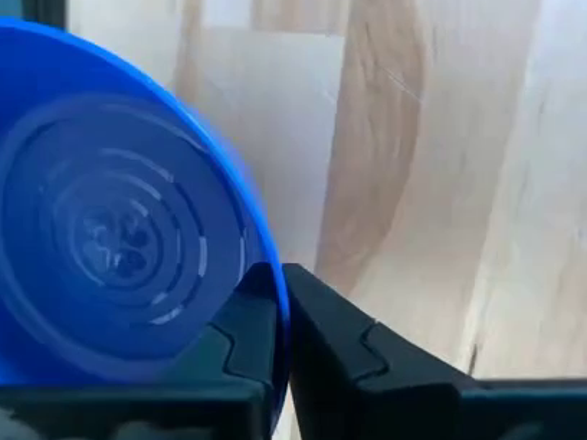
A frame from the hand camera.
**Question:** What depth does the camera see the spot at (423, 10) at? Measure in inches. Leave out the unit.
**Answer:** 4.7

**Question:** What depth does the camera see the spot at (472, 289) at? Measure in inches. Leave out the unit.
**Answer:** 5.1

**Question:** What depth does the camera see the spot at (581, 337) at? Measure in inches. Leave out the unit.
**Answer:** 4.9

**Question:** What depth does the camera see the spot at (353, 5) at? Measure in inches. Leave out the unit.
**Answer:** 4.8

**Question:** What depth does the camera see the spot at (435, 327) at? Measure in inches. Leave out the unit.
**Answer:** 5.3

